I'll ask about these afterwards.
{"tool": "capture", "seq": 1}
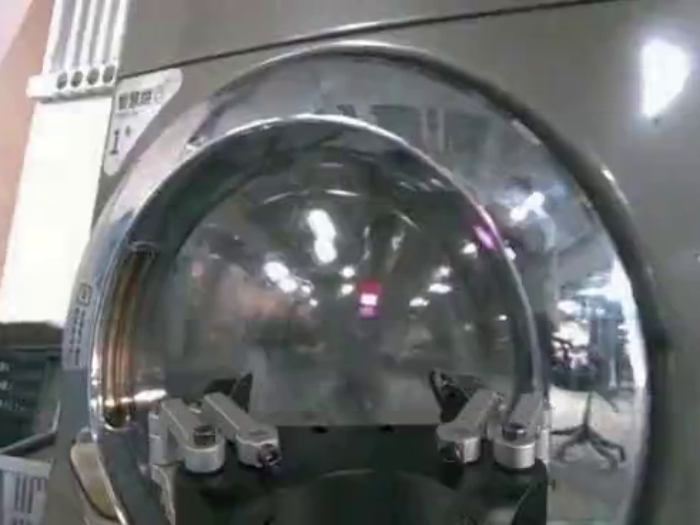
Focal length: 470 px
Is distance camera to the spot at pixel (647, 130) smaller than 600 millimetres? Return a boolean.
True
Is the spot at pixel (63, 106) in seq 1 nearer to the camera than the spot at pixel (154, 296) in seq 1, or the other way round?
The spot at pixel (154, 296) in seq 1
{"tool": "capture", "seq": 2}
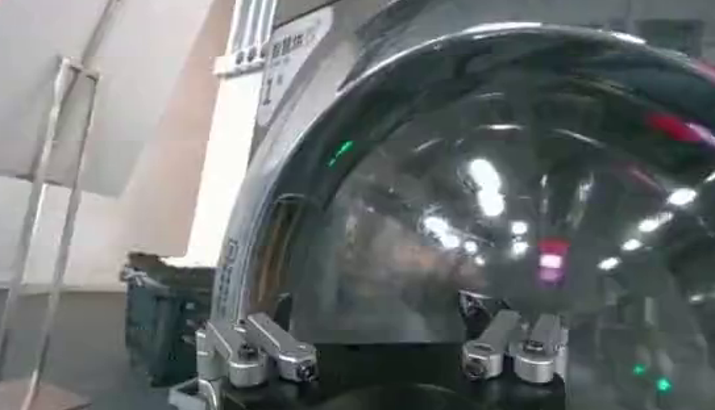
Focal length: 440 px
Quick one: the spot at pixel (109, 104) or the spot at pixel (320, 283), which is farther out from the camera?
The spot at pixel (109, 104)
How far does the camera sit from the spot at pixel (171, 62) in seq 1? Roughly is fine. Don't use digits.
Five hundred forty millimetres
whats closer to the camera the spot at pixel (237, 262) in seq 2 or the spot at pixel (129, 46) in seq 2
The spot at pixel (237, 262) in seq 2
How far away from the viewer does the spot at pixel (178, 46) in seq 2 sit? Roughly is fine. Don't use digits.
One thousand five hundred fifty-four millimetres
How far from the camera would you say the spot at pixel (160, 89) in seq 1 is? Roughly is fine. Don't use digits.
Five hundred forty-three millimetres
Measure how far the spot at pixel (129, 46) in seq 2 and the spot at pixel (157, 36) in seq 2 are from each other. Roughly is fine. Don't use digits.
One hundred eight millimetres
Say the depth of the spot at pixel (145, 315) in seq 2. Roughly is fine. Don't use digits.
One thousand six hundred fifty-four millimetres
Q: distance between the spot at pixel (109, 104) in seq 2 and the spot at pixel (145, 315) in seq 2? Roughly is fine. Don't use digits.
Seven hundred eighty-eight millimetres
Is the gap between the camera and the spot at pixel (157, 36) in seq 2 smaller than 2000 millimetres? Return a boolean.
True
